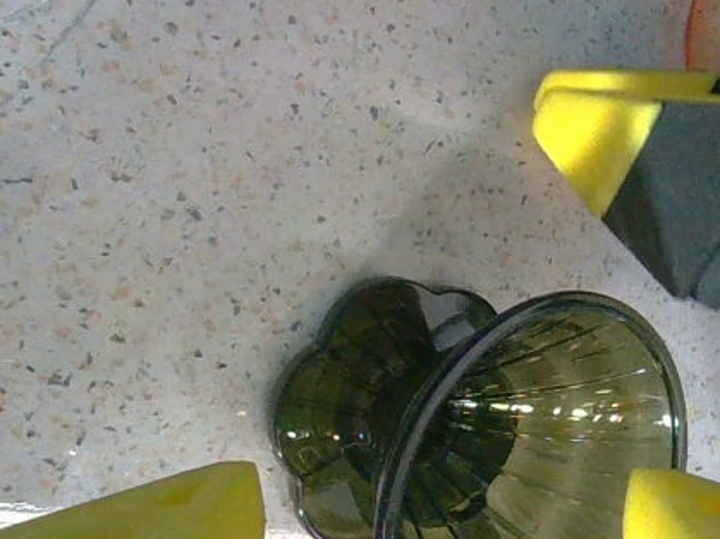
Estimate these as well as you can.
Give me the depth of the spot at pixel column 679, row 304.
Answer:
From where the picture was taken, the spot at pixel column 679, row 304 is about 0.311 m away.
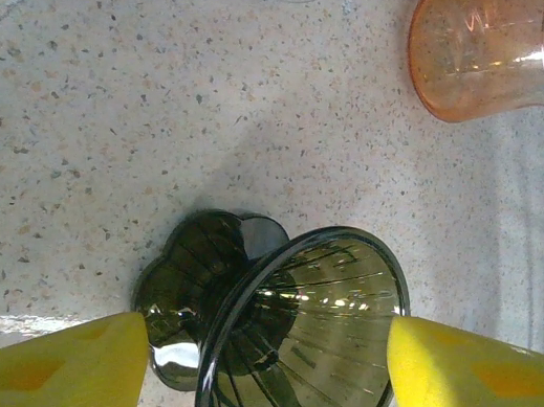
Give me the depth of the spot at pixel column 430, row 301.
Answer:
From where the picture was taken, the spot at pixel column 430, row 301 is about 0.352 m away.
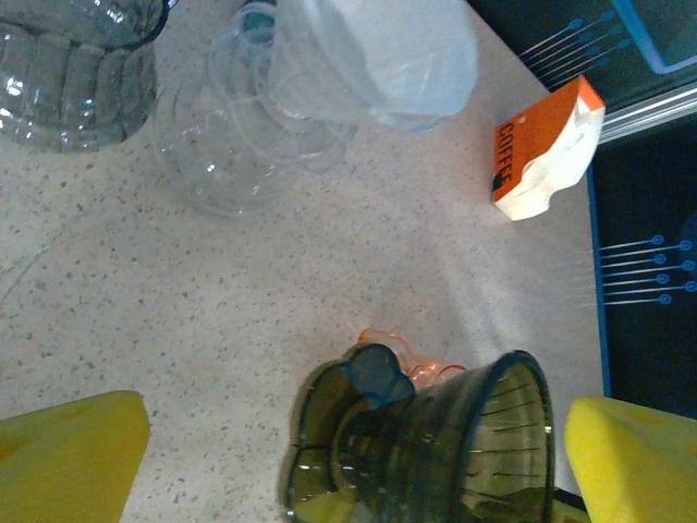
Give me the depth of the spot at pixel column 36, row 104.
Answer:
From where the picture was taken, the spot at pixel column 36, row 104 is about 0.213 m away.
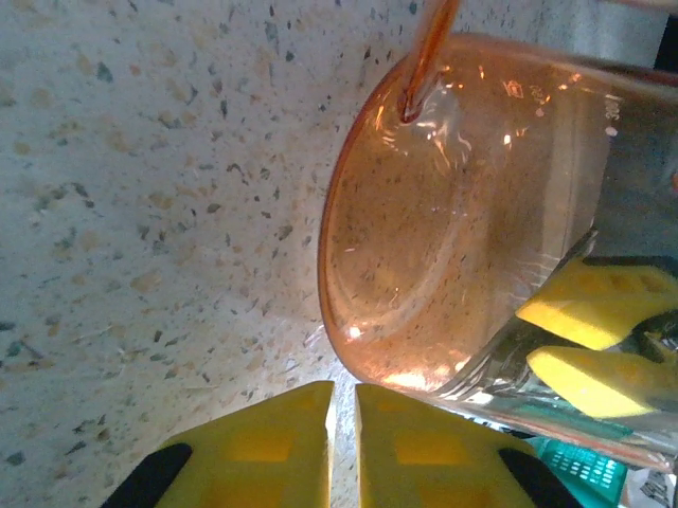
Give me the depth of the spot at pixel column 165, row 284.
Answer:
From where the picture was taken, the spot at pixel column 165, row 284 is about 0.076 m away.
